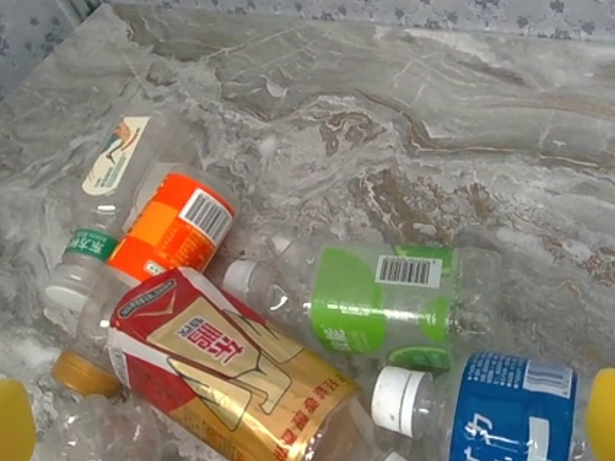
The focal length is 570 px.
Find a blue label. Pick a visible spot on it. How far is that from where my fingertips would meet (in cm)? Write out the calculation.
Where the fingertips would meet: pixel (310, 402), depth ~ 9.3 cm
Blue label: pixel (515, 403), depth ~ 23.6 cm
Ahead = object depth - fingertip depth = 23.6 - 9.3 = 14.3 cm
Right of the fingertips ~ 8.8 cm
Down from the fingertips ~ 5.5 cm
Straight-line distance = sqrt(ahead**2 + right**2 + down**2) = sqrt(14.3**2 + 8.8**2 + 5.5**2) = 17.7 cm
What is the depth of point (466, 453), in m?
0.24
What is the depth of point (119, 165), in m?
0.42
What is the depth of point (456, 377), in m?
0.26
